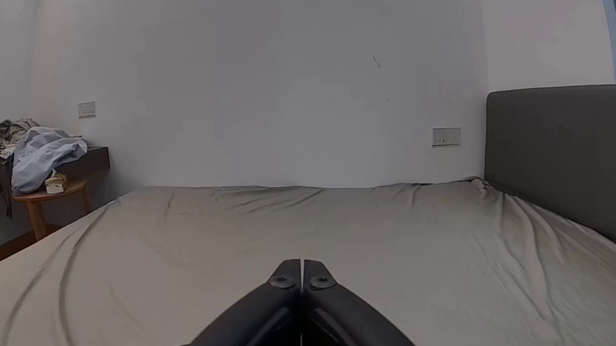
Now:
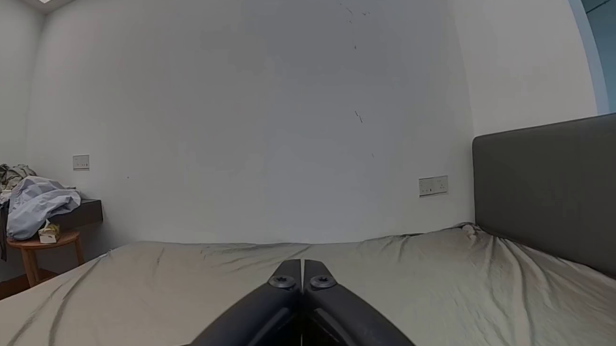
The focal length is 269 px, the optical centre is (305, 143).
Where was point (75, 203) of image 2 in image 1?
[82, 150]
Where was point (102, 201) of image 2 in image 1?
[109, 148]
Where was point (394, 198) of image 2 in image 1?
[408, 146]
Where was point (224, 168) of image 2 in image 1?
[236, 109]
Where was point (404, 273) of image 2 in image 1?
[419, 219]
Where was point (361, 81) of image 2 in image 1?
[380, 26]
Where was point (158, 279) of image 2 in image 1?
[170, 222]
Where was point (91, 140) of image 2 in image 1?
[97, 86]
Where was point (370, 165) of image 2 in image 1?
[385, 111]
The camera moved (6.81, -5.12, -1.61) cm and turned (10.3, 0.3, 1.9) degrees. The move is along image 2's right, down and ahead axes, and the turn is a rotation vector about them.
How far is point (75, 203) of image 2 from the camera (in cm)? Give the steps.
Same point in image 1: (82, 150)
Lens distortion: too large to triangulate
Depth by eye ≈ 109.3 cm
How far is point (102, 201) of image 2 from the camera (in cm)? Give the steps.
Same point in image 1: (109, 148)
Lens distortion: too large to triangulate
Depth by eye ≈ 138.3 cm
